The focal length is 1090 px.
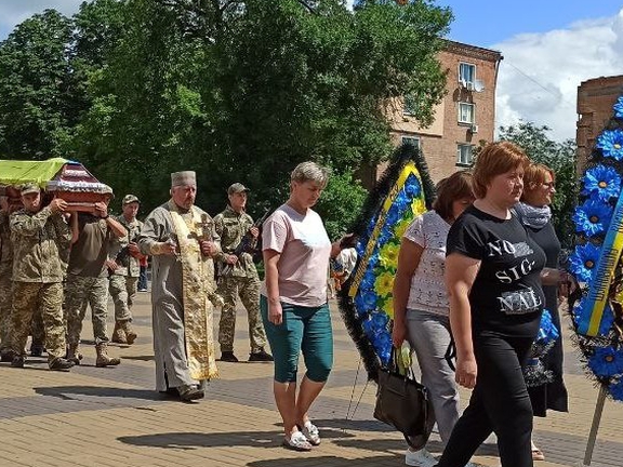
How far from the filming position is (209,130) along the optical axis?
38.1m

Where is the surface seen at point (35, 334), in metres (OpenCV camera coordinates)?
(-3.28, 1.20, 12.86)

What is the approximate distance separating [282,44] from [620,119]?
29.2m

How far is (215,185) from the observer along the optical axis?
38392 millimetres

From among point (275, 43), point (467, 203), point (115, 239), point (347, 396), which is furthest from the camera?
point (275, 43)

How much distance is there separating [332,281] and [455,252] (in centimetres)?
334

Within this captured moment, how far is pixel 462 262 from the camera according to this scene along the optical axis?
537cm

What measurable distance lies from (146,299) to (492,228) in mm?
19973

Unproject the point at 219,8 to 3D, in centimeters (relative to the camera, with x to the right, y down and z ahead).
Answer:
(-322, -785, 3814)

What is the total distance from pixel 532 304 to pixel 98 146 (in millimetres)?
41691

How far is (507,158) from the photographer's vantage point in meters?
5.53

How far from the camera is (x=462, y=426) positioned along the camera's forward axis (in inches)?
228

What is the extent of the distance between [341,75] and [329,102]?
1358 millimetres

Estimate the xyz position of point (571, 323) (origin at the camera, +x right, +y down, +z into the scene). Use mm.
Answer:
(1538, 535, 6479)

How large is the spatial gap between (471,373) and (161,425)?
12.4 feet

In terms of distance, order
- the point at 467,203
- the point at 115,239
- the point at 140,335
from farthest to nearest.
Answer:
the point at 140,335
the point at 115,239
the point at 467,203

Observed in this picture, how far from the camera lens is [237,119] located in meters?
37.0

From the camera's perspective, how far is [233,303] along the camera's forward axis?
13355mm

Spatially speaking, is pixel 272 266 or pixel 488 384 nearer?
pixel 488 384

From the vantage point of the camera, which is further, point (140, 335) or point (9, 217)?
point (140, 335)

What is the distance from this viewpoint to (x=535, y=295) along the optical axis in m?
5.62

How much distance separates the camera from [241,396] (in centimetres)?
1016

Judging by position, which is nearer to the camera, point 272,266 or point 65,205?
point 272,266
